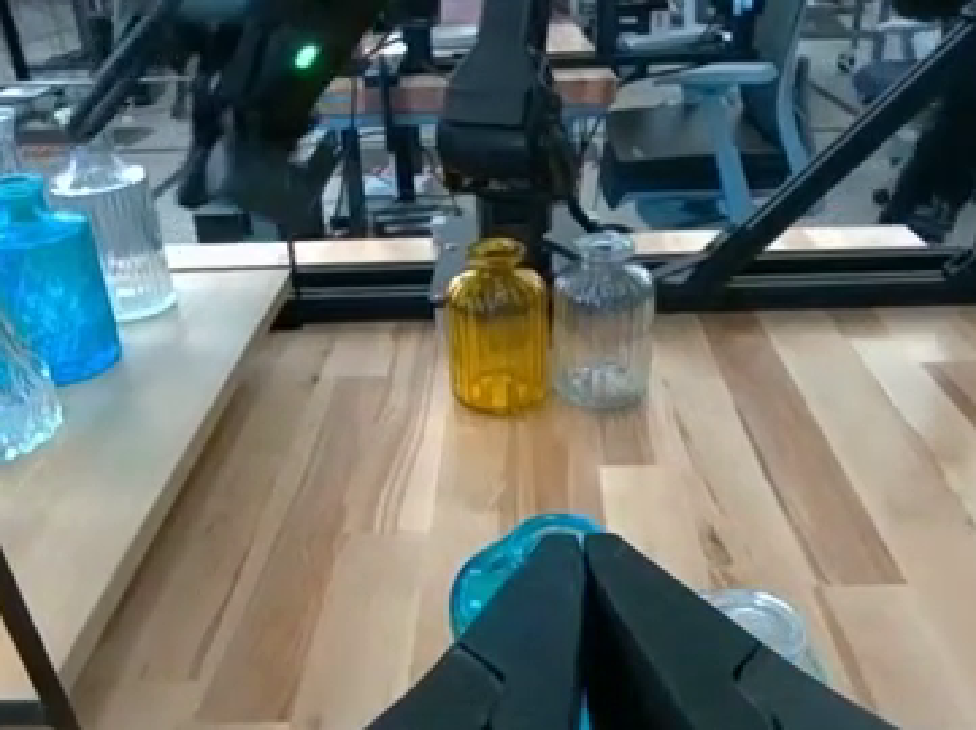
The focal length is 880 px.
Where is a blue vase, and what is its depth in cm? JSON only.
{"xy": [36, 258], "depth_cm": 46.5}
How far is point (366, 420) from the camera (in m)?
0.540
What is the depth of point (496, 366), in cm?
52.6
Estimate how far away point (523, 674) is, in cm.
6.8
